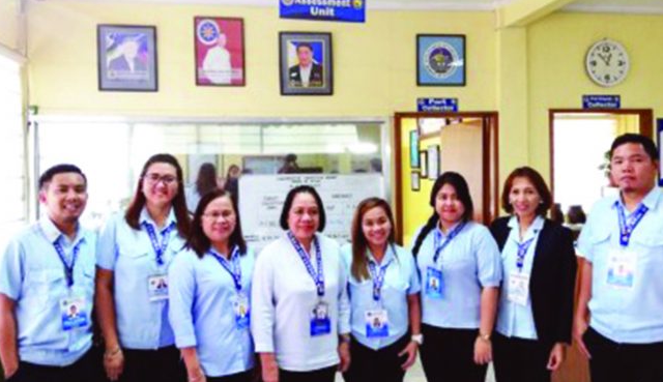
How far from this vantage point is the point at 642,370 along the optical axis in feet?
6.84

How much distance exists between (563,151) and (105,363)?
20.6 ft

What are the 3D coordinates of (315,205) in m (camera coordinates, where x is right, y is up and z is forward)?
(-0.06, -0.06, 2.26)

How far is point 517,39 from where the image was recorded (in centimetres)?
463

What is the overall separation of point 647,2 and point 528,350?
12.0 ft

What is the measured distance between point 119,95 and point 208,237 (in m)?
2.56

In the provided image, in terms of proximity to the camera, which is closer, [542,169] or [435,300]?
[435,300]

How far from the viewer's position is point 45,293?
2044 mm

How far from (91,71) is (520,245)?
11.1ft

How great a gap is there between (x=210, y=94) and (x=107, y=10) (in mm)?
961

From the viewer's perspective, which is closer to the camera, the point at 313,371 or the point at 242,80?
the point at 313,371

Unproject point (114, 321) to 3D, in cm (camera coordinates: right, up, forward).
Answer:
(-82, -49, 218)

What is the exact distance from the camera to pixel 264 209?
4.49 m

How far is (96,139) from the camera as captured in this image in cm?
433

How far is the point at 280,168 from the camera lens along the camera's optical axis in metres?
4.52

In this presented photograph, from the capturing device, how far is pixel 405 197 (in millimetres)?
6682

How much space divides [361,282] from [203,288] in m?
0.63

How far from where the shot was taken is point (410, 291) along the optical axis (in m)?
2.43

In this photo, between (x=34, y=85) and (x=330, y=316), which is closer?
(x=330, y=316)

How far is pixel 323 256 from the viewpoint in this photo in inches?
89.5

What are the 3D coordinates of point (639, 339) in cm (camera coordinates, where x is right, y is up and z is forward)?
(112, -54, 207)
